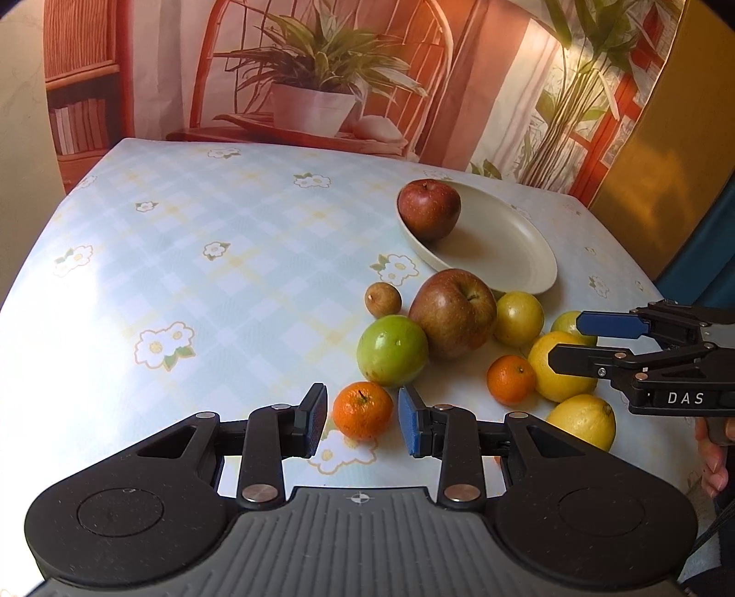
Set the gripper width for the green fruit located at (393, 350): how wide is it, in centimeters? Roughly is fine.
Best guess: 4 cm.
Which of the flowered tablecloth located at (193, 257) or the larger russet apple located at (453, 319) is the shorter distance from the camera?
The nearer one is the larger russet apple.
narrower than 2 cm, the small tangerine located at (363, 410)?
no
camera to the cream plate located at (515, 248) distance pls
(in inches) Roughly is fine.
Maybe 15 in.
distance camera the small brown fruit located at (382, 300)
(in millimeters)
About 253 mm.
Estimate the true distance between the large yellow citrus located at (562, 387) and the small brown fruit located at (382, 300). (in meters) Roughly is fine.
approx 0.15 m
